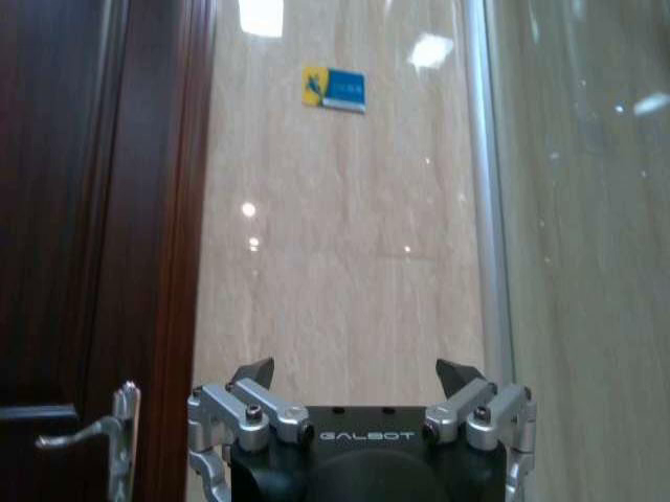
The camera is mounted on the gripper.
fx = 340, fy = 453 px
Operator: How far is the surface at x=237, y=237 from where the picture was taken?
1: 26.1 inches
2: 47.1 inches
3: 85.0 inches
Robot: 1
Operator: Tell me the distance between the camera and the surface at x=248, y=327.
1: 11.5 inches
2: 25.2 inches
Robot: 2
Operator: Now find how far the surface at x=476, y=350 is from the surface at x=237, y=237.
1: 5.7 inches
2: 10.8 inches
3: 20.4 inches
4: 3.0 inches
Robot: 3
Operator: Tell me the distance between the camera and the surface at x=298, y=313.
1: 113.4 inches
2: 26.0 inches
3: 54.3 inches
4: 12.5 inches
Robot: 2
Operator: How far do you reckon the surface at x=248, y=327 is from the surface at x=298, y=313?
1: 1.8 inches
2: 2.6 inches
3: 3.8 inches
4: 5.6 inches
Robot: 3
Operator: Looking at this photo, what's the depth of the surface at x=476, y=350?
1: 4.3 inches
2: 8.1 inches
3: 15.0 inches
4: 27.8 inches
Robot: 4
